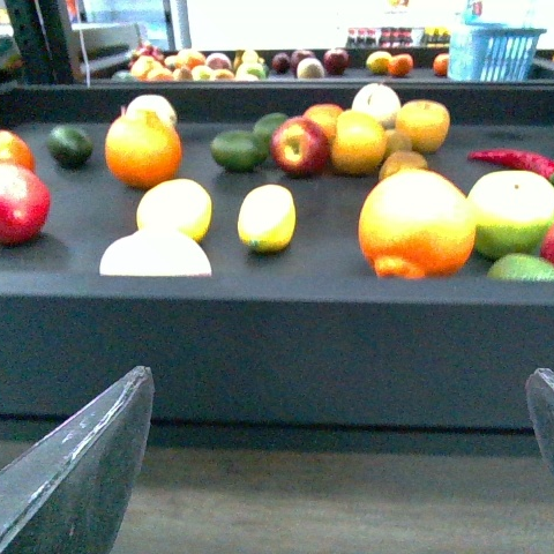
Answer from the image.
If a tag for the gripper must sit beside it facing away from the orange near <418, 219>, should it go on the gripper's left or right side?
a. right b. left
b
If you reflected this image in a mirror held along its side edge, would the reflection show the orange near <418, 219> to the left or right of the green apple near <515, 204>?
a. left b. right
b
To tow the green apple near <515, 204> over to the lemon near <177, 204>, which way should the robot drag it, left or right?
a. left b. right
a
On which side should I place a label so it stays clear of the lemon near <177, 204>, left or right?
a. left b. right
b
